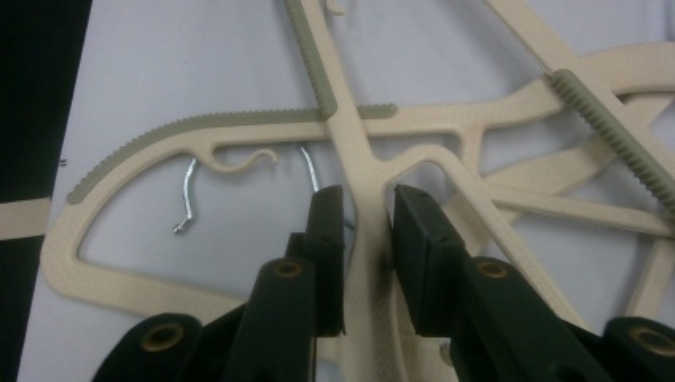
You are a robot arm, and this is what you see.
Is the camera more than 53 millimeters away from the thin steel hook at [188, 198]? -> Yes
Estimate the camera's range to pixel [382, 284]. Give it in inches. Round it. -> 4
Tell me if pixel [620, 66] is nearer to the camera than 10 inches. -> Yes
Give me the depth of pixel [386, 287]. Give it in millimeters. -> 89
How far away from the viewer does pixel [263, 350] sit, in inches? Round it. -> 2
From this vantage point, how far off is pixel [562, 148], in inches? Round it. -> 5
